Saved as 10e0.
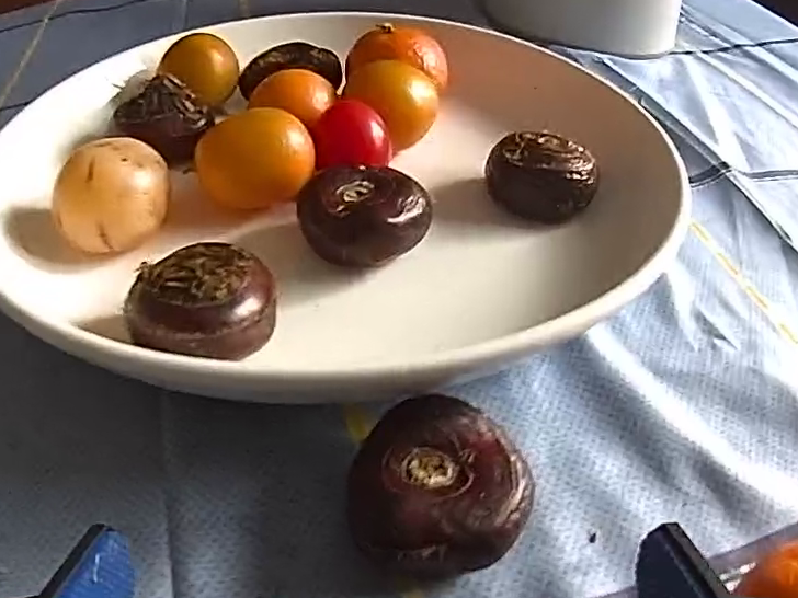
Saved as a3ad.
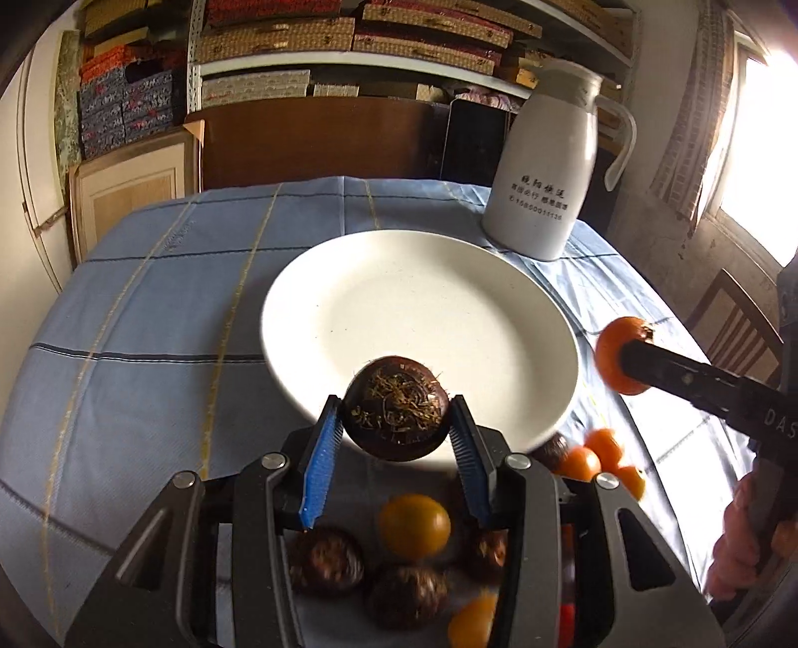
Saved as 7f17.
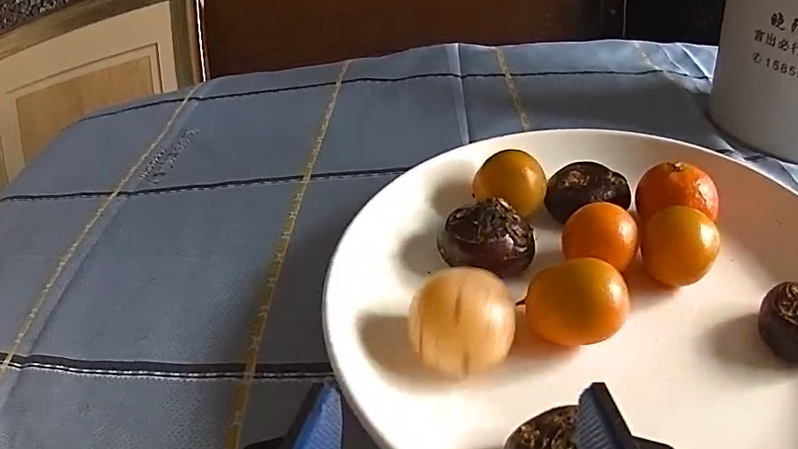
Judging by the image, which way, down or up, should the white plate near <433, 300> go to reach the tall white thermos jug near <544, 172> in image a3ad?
up
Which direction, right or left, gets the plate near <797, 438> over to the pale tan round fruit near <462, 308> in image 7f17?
left
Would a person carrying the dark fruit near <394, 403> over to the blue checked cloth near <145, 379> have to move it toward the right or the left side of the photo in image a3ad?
left
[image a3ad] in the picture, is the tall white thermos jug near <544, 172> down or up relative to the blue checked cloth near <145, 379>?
up
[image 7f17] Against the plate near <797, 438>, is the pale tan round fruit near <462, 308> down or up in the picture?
up
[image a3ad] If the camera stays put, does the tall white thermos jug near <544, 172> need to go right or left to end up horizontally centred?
left
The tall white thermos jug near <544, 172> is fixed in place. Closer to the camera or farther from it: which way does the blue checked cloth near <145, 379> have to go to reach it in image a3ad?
farther
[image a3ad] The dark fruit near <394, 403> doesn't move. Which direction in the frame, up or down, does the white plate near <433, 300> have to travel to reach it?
down
